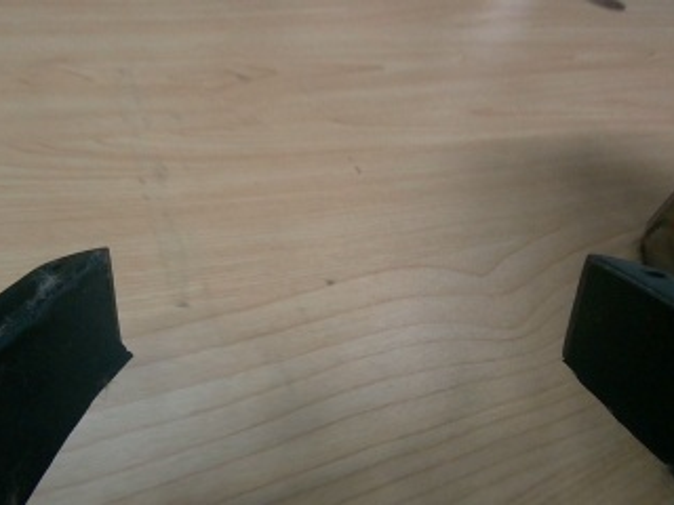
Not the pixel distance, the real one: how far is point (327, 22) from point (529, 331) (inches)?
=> 9.8
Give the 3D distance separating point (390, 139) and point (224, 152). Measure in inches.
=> 3.4
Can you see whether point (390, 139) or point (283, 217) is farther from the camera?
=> point (390, 139)
